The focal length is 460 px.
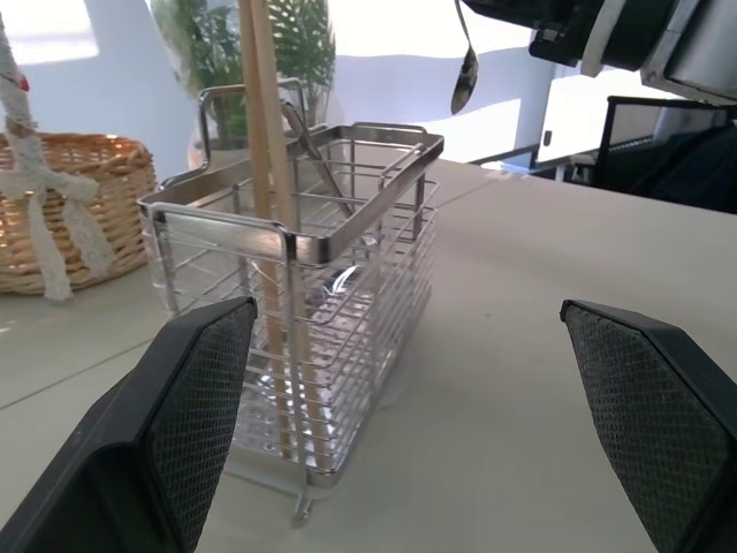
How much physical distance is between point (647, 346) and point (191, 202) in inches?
6.94

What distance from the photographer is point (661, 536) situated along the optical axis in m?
0.068

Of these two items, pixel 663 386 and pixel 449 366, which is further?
pixel 449 366

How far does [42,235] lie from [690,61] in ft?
1.429

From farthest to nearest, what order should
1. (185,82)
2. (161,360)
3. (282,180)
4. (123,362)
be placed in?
1. (185,82)
2. (123,362)
3. (282,180)
4. (161,360)

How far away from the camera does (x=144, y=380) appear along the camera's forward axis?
0.064m

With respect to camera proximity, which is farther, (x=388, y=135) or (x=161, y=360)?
(x=388, y=135)

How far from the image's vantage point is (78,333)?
0.326 metres

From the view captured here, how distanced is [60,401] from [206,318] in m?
0.254

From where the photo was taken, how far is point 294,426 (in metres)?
0.198

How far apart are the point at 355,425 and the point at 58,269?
267mm

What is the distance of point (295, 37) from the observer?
1.792 feet

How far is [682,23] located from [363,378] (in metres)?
0.254

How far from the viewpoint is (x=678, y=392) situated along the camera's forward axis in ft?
0.213

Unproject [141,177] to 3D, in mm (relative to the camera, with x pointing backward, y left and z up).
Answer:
(-406, 204, 92)

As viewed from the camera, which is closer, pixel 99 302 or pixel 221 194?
pixel 221 194

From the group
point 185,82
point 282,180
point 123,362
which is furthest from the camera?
point 185,82

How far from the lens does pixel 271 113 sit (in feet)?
0.683

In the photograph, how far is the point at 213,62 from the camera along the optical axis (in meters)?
0.518

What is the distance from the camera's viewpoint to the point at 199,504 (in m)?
0.070

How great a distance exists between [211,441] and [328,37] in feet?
1.994

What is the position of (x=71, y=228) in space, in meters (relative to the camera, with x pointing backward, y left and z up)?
(-0.353, 0.232, 0.040)

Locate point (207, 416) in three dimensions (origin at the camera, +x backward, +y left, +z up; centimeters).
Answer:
(-7.3, 2.6, -2.2)
